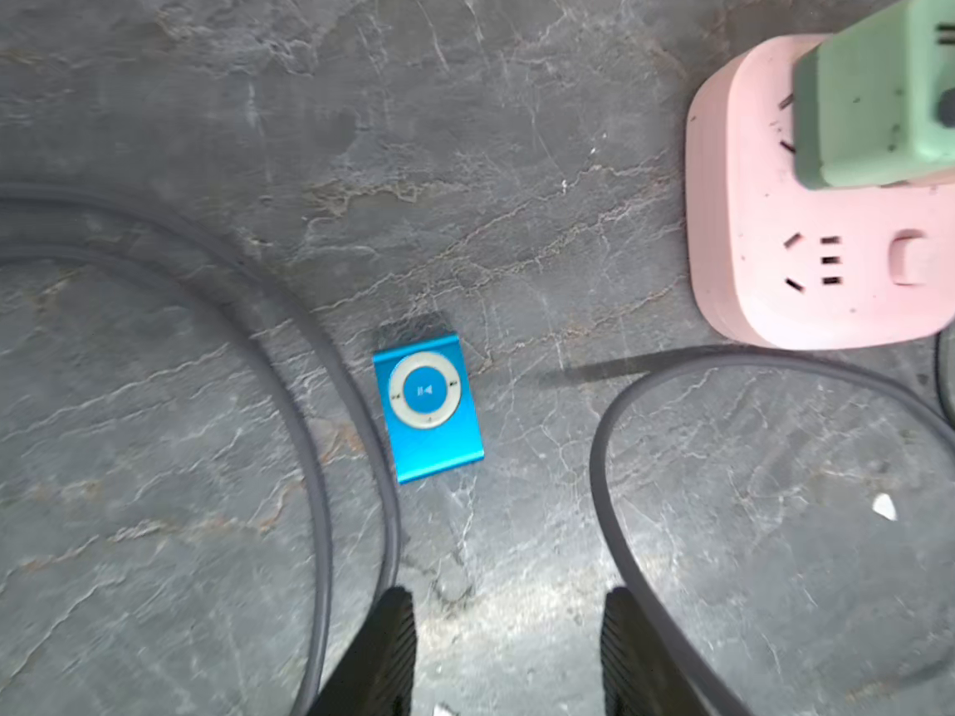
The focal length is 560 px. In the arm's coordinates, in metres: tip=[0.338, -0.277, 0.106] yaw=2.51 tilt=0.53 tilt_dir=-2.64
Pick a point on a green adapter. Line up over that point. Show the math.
Green adapter: at (872, 81)
Going straight down, the gripper lands at: (438, 474)
Error right in the image ≈ 0.109 m
Error up in the image ≈ 0.106 m
Image right, in the arm's axes = (cos(yaw), sin(yaw)) = (cos(2.51), sin(2.51)) = (-0.807, 0.590)
Image up, in the arm's axes = (-sin(yaw), cos(yaw)) = (-0.590, -0.807)
Move = error right × image right + error up × image up = 0.109 × (-0.807, 0.590) + 0.106 × (-0.590, -0.807) = (-0.151, -0.021) m
Target = tip + move = (0.338, -0.277) + (-0.151, -0.021) = (0.187, -0.298) m
Distance to move = √((-0.151)² + (-0.021)²) = 0.152 m
Lined up already (within 0.02 m)? 0.152 ≥ 0.02, so no
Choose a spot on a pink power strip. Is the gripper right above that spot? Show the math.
Pink power strip: at (816, 268)
Going straight down, the gripper lands at: (438, 474)
Error right in the image ≈ 0.122 m
Error up in the image ≈ 0.061 m
Image right, in the arm's axes = (cos(yaw), sin(yaw)) = (cos(2.51), sin(2.51)) = (-0.807, 0.590)
Image up, in the arm's axes = (-sin(yaw), cos(yaw)) = (-0.590, -0.807)
Move = error right × image right + error up × image up = 0.122 × (-0.807, 0.590) + 0.061 × (-0.590, -0.807) = (-0.134, 0.023) m
Target = tip + move = (0.338, -0.277) + (-0.134, 0.023) = (0.204, -0.254) m
Distance to move = √((-0.134)² + 0.023²) = 0.136 m
Lined up (within 0.02 m)? 0.136 ≥ 0.02, so no
